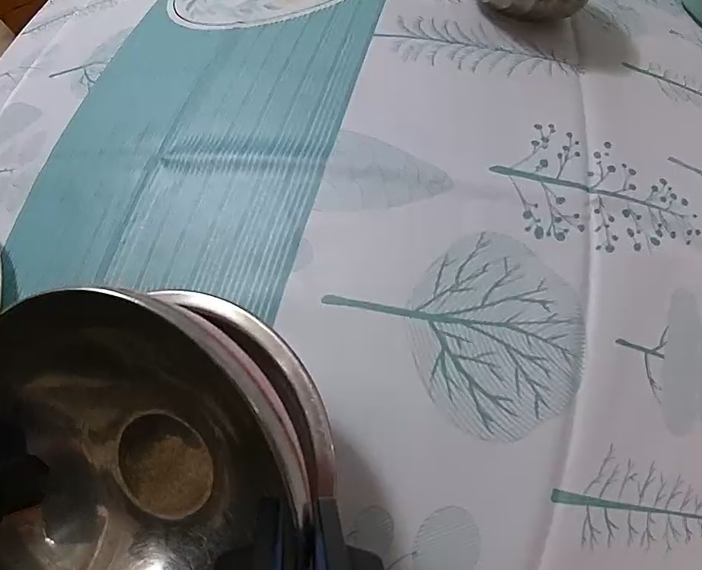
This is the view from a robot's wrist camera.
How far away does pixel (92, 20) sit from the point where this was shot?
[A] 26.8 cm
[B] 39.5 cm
B

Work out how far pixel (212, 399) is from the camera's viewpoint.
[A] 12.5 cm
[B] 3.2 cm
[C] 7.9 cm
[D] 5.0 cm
A

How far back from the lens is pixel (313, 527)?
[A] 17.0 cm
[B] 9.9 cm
B

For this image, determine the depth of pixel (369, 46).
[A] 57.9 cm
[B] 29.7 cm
B

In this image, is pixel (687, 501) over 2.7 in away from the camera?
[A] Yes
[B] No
A

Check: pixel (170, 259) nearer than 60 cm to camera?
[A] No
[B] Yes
B

